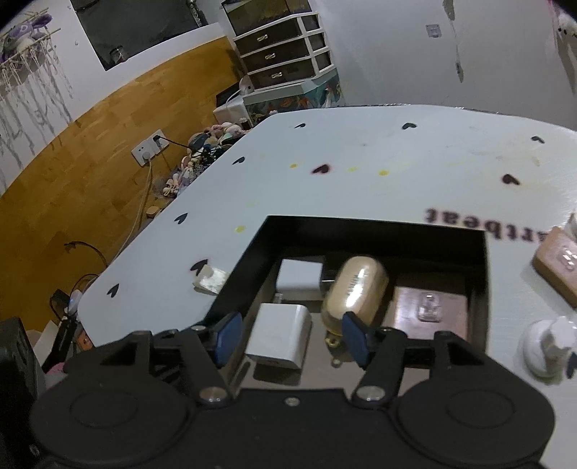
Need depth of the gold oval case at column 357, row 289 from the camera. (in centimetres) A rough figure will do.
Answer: 20 cm from the camera.
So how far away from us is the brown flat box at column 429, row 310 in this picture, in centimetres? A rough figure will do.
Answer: 19 cm from the camera.
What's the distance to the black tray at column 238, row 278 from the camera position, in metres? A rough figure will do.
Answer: Depth: 0.22 m.
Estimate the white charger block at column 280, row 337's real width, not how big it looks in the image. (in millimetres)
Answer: 48 mm, roughly.
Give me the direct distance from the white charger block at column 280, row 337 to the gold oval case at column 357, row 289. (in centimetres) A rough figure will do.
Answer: It comes to 7 cm.
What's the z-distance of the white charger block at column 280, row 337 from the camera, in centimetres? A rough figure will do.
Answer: About 21 cm.
